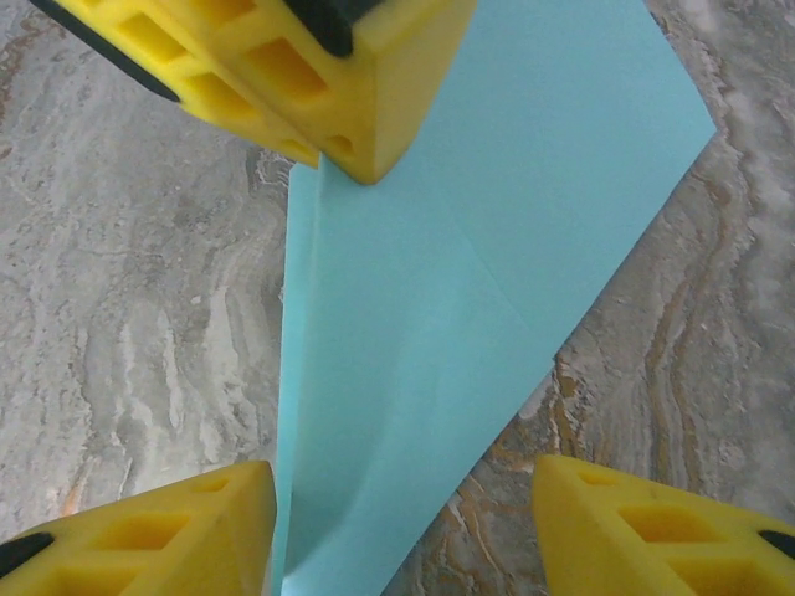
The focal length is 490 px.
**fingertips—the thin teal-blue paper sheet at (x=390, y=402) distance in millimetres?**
21

